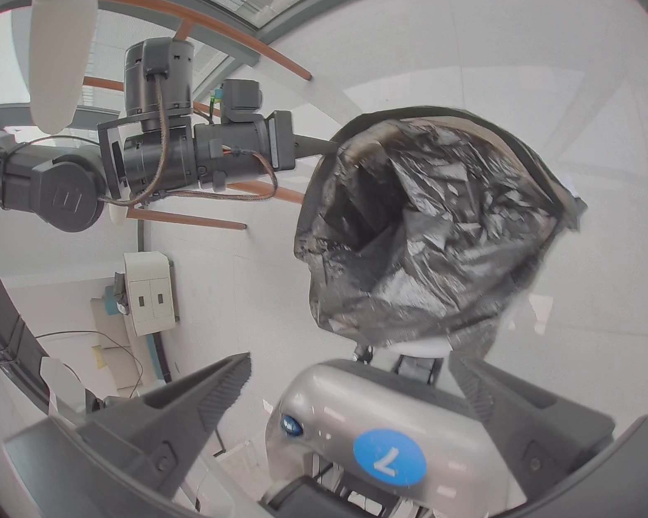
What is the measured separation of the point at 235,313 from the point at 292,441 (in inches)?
27.81

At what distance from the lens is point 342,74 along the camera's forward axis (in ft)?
1.56

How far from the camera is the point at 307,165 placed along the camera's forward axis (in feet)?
1.89

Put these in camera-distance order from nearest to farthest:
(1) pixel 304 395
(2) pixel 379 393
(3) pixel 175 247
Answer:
(2) pixel 379 393 < (1) pixel 304 395 < (3) pixel 175 247

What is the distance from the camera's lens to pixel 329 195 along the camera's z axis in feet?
0.74

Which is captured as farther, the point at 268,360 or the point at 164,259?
the point at 164,259

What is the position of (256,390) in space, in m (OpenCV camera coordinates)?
(-0.321, 0.604, 0.887)

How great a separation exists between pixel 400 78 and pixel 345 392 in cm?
63.3

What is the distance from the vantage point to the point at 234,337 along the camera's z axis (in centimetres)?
94.1

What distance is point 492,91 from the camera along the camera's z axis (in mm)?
267

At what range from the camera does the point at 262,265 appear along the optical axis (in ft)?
2.44

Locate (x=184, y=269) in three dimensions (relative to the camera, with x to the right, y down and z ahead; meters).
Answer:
(-0.942, 0.077, 1.322)

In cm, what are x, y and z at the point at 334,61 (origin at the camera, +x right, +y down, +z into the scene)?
(1.5, -58.4, 48.9)

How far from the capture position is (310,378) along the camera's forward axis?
309 mm

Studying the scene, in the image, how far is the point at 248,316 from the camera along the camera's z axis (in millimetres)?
838

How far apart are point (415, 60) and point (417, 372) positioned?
2.156 feet

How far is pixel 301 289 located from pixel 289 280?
5.5 centimetres

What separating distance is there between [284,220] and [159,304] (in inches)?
56.53

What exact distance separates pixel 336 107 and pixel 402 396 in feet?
2.12

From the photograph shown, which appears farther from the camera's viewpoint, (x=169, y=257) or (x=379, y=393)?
(x=169, y=257)

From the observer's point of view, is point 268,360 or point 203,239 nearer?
point 268,360

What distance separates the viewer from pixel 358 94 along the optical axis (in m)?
0.45

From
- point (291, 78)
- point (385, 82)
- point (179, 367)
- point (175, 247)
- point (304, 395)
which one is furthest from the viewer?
point (179, 367)
